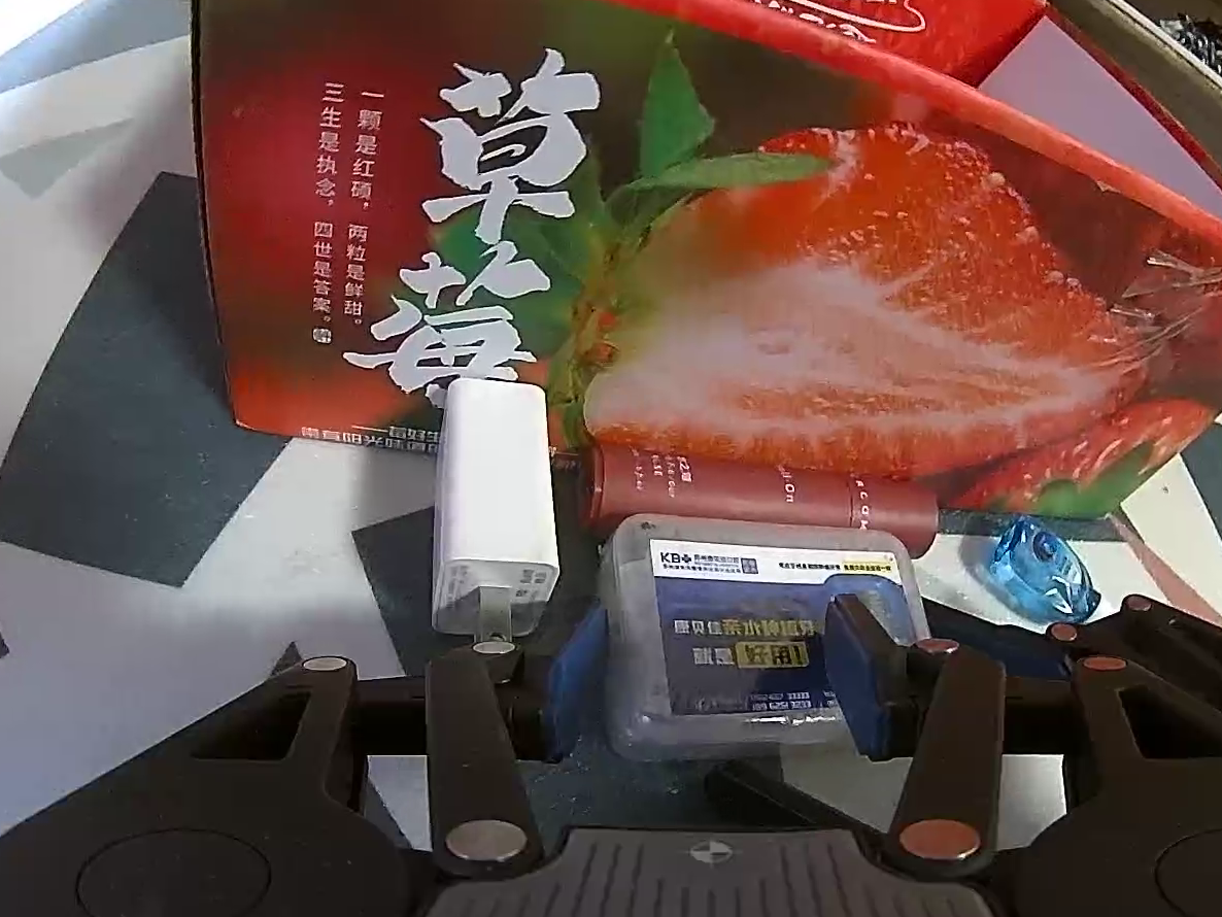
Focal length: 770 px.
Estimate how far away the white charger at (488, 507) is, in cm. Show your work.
Physical size ≈ 2.4 cm
Endpoints: (436, 506), (553, 510)
Size in the image = √((553 − 436)² + (510 − 506)²) = 117 px
Depth = focal length × physical size ÷ size in the image = 770 × 2.4 ÷ 117 = 15.8 cm
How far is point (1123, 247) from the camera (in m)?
0.159
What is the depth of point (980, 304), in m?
0.169
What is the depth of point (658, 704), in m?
0.144
